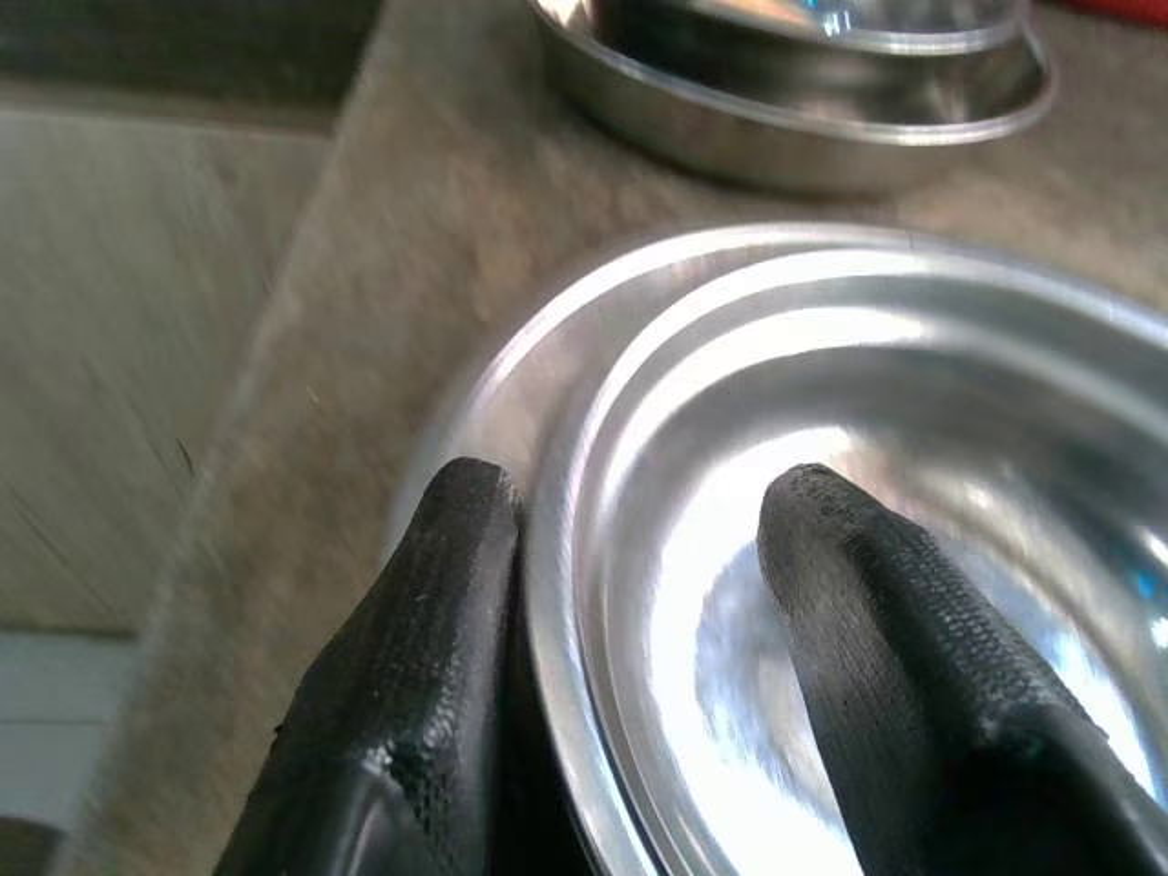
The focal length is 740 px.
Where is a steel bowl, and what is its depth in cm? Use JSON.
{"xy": [816, 126], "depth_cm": 19.7}
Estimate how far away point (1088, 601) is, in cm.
15.1
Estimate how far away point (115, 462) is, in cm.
64.3
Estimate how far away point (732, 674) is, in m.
0.128
